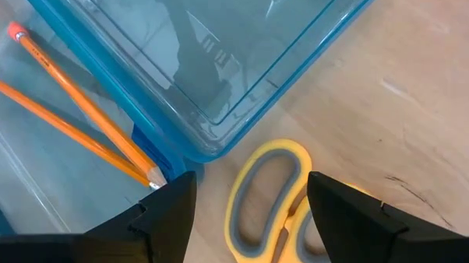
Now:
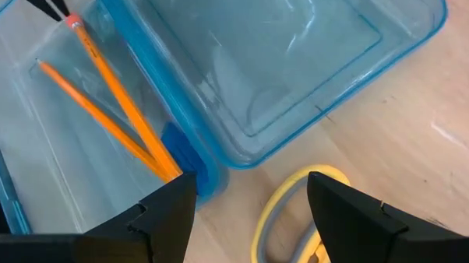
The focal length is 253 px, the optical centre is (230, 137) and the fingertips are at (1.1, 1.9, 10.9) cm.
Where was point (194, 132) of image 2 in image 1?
[157, 132]
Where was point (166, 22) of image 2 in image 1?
[112, 20]
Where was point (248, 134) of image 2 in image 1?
[213, 122]
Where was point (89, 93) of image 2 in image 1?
[51, 104]
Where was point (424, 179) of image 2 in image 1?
[378, 138]
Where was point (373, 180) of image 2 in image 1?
[332, 149]
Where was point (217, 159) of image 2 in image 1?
[184, 155]
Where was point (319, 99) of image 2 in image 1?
[275, 76]
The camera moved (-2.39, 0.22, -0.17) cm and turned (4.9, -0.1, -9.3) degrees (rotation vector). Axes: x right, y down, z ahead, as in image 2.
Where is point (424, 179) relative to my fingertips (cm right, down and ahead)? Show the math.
Same point in image 1: (378, 138)
Lens distortion: small
With the camera's turn undone = (378, 138) rotated by (-4.9, 0.1, 9.3) degrees = (376, 184)
Shift in x = 376 − 424 = -48 px
Pixels from centre = 376 − 230 = 146 px
Depth = (focal length × move right − pixels from centre × move ahead) ÷ shift = (253 × (-2.39) − 146 × (-0.17)) ÷ (-48) = (-604.67 − (-24.82)) ÷ (-48) = -579.85 ÷ (-48) = 12.1 cm
Right of the camera = (x − centre x) × depth ÷ focal length = (424 − 230) × 12.1 ÷ 253 = 9.3 cm
Down from the camera = (y − centre y) × depth ÷ focal length = (179 − 137) × 12.1 ÷ 253 = 2.0 cm
Offset = (right, down, depth) − fingertips = (9.3, 2.0, 12.1) − (1.1, 1.9, 10.9) = (8.2, 0.1, 1.2) cm
Would closing now pinch that exact spot? no
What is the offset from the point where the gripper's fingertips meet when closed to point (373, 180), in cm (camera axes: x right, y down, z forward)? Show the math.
Same point in image 1: (332, 149)
Lens distortion: small
With the camera's turn undone = (332, 149) rotated by (-4.9, 0.1, 9.3) degrees = (329, 187)
Shift in x = 329 − 373 = -44 px
Pixels from centre = 329 − 230 = 99 px
Depth = (focal length × move right − pixels from centre × move ahead) ÷ shift = (253 × (-2.39) − 99 × (-0.17)) ÷ (-44) = (-604.67 − (-16.83)) ÷ (-44) = -587.84 ÷ (-44) = 13.4 cm
Right of the camera = (x − centre x) × depth ÷ focal length = (373 − 230) × 13.4 ÷ 253 = 7.6 cm
Down from the camera = (y − centre y) × depth ÷ focal length = (180 − 137) × 13.4 ÷ 253 = 2.3 cm
Offset = (right, down, depth) − fingertips = (7.6, 2.3, 13.4) − (1.1, 1.9, 10.9) = (6.5, 0.4, 2.5) cm
Would closing now pinch that exact spot? no
